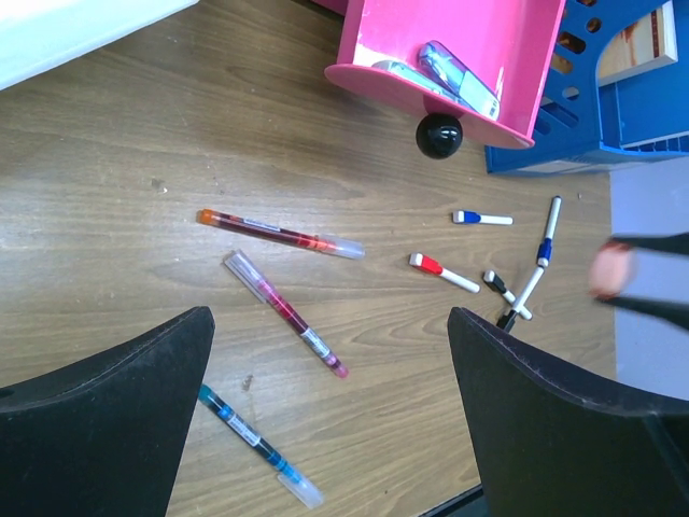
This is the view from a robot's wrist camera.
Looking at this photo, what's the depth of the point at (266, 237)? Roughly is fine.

32 cm.

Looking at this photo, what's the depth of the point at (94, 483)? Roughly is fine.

8 cm.

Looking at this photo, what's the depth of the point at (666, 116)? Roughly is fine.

42 cm.

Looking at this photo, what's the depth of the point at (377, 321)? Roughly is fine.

39 cm.

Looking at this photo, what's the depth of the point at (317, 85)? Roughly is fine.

36 cm.

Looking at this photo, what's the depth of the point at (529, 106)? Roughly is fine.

31 cm.

